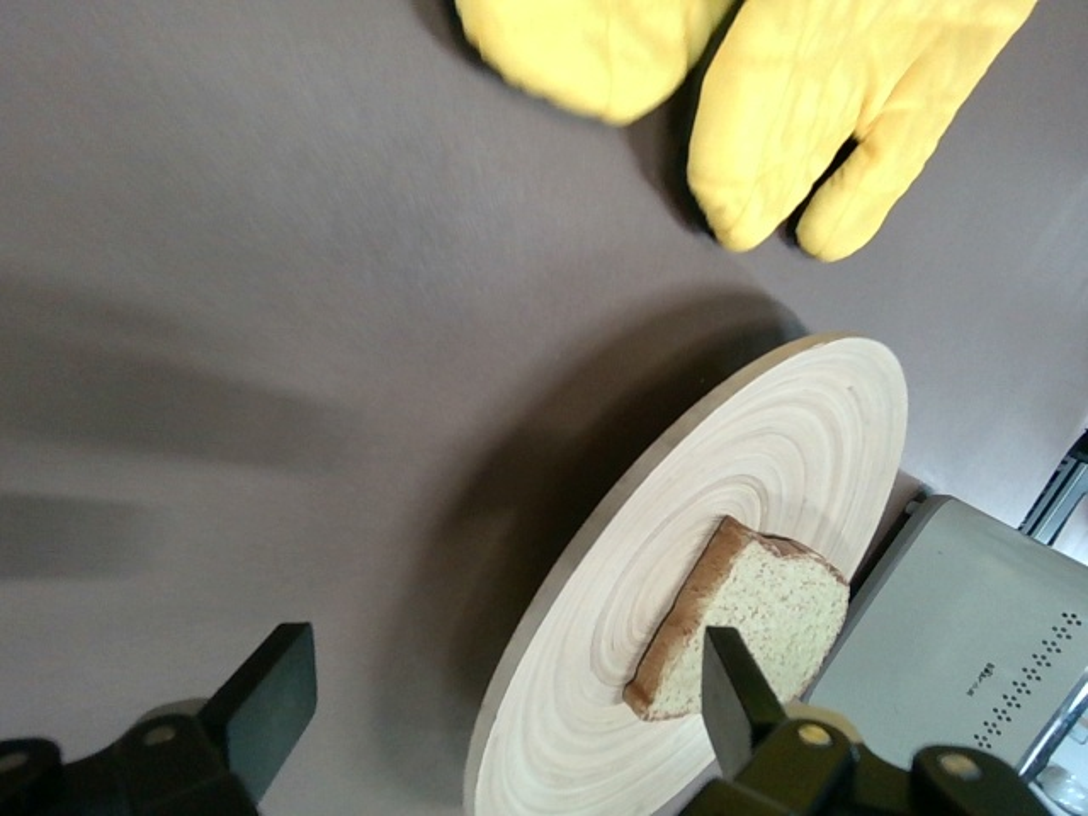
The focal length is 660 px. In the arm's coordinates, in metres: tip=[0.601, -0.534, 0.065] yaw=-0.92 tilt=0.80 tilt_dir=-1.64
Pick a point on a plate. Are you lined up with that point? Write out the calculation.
Plate: at (774, 449)
Spot straight below the gripper: (379, 517)
Offset right in the picture: about 0.191 m
Offset up in the picture: about -0.051 m (as if seen from straight overhead; perspective puts the point's pixel above the landing spot)
Picture right, in the arm's axes = (cos(yaw), sin(yaw)) = (cos(-0.92), sin(-0.92)) = (0.606, -0.796)
Picture up, in the arm's axes = (-sin(yaw), cos(yaw)) = (0.796, 0.606)
Move = offset right * picture right + offset up * picture up = 0.191 * (0.606, -0.796) + (-0.051) * (0.796, 0.606) = (0.075, -0.183) m
Goal = tip + move = (0.601, -0.534) + (0.075, -0.183) = (0.676, -0.717) m
Length of the move = sqrt(0.075^2 + (-0.183)^2) = 0.198 m
Lined up (within 0.02 m)? 0.198 >= 0.02, so no
